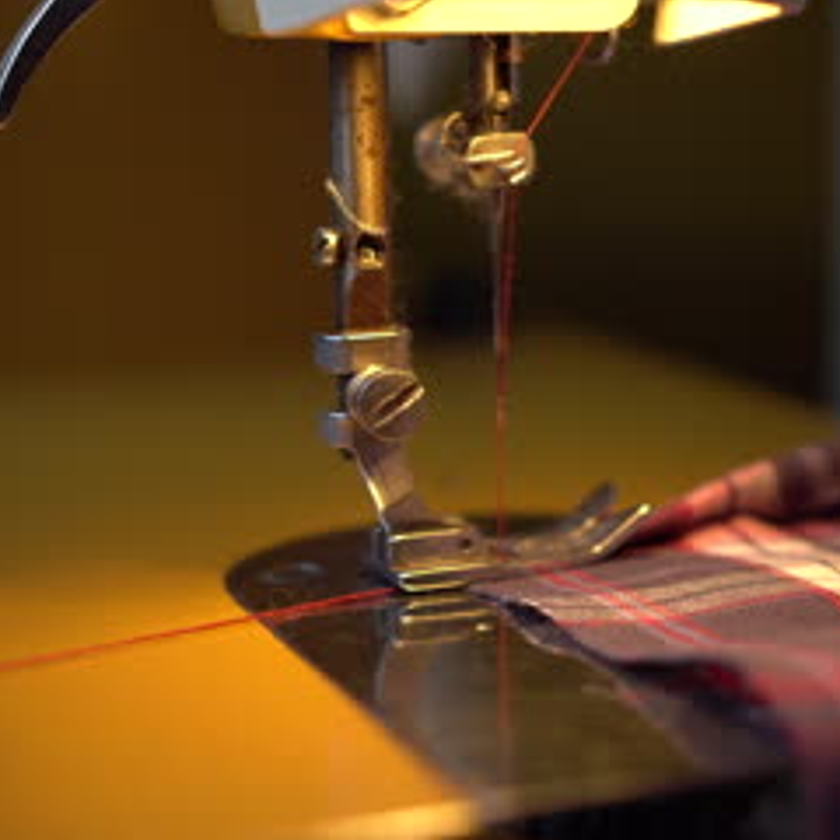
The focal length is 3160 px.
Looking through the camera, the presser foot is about 323 mm away.
